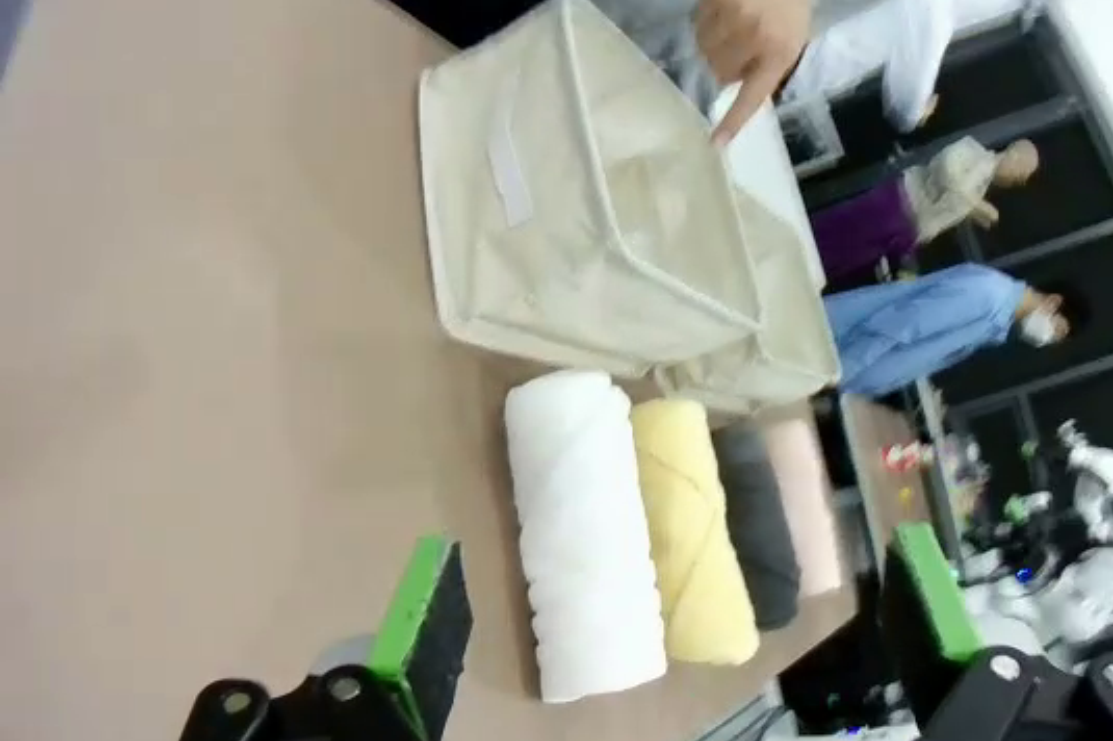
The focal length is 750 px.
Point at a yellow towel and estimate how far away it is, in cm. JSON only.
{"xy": [704, 598], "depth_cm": 56.3}
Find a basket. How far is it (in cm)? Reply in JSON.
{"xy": [585, 234], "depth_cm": 43.9}
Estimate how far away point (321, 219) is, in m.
0.406
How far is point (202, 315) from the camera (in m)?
0.314
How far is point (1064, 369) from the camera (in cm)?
411.7
